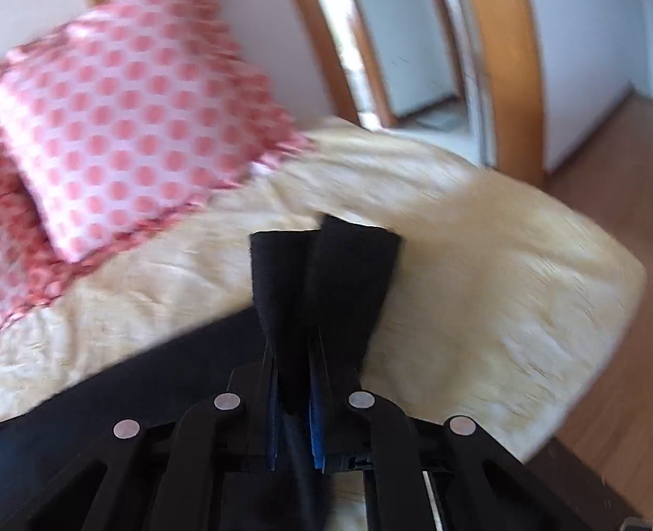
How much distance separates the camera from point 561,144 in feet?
4.303

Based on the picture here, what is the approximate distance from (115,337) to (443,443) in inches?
12.27

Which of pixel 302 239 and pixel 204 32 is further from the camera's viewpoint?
pixel 204 32

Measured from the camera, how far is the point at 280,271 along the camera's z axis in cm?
14.6

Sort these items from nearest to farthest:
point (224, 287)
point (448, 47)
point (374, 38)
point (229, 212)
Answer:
point (224, 287), point (229, 212), point (374, 38), point (448, 47)

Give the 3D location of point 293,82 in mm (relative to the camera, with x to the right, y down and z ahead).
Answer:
(-59, -369, 584)

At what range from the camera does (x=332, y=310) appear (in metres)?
0.138

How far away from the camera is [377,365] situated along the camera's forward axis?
0.187 meters

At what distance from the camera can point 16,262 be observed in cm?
36.8

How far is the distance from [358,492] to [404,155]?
32.6 cm

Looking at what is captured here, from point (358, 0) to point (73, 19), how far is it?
2.116 m

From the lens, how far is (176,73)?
35.5 cm

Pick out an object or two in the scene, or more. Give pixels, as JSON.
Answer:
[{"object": "pants", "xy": [326, 276]}]

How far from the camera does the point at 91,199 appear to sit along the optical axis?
0.368 metres

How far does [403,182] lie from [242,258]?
0.576 ft

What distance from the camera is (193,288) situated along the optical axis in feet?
0.956

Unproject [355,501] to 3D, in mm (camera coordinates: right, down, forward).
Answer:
(18, 119, 134)

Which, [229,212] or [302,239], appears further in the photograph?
[229,212]
